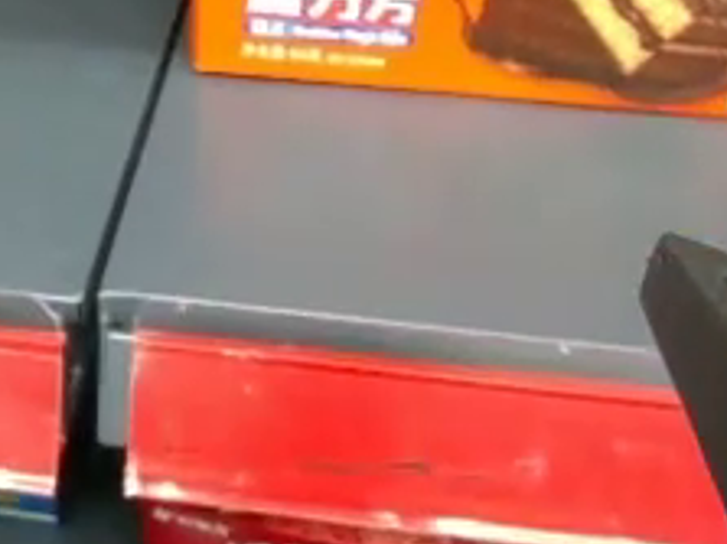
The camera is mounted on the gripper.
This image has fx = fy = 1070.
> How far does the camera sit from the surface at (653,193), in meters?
0.315 meters
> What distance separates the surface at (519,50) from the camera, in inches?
13.2 inches
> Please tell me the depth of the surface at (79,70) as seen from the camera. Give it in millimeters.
329 millimeters
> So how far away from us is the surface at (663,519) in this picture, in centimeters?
25.8 centimeters
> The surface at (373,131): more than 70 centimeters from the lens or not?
no
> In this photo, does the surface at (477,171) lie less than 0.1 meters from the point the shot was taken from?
no
